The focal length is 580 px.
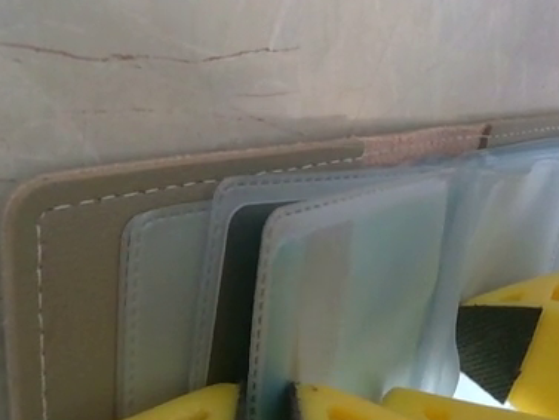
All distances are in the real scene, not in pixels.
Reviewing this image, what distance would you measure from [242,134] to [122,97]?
2.1 cm

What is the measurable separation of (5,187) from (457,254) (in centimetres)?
10.1

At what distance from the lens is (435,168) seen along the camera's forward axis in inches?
4.74

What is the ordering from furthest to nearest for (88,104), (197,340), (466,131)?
(466,131) → (197,340) → (88,104)

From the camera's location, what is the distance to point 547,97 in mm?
149

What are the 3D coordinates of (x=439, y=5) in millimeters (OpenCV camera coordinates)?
(29, -38, 107)

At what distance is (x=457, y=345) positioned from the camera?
5.80 inches

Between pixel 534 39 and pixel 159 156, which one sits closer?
pixel 159 156

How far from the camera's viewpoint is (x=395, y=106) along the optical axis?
0.356 feet

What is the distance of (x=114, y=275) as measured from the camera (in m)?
0.077

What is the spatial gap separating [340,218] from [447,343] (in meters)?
0.063

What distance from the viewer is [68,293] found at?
7.3cm

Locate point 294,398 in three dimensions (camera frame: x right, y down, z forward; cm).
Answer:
(0.2, 2.7, 8.3)

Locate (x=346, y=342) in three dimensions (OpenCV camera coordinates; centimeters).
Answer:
(1.3, 2.5, 11.1)

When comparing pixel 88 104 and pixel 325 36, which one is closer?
pixel 88 104

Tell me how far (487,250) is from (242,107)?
0.086 meters

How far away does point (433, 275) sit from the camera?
13.0cm

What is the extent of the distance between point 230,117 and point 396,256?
0.049 meters

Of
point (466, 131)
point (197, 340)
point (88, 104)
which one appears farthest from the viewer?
point (466, 131)

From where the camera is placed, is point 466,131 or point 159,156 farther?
point 466,131

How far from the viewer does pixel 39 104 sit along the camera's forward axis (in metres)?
0.065

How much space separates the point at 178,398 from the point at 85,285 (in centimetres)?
2.2

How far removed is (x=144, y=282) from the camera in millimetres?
81
